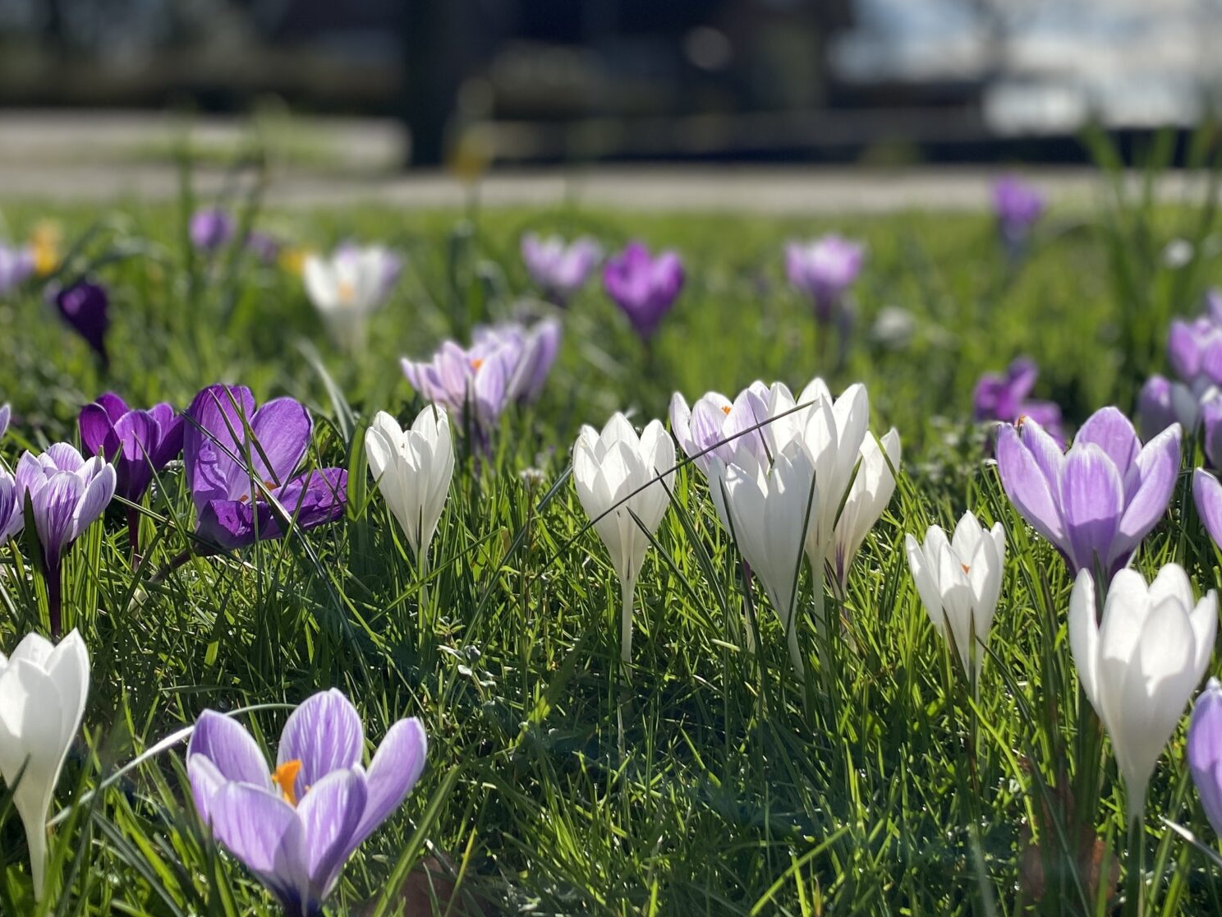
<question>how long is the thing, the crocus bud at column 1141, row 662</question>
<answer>52 mm</answer>
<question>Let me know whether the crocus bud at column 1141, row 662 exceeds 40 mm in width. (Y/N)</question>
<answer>N</answer>
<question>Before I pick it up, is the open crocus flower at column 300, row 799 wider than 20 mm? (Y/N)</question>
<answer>Y</answer>
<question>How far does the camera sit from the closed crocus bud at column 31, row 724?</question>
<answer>463 mm</answer>
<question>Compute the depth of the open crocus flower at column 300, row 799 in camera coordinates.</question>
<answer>454 mm</answer>
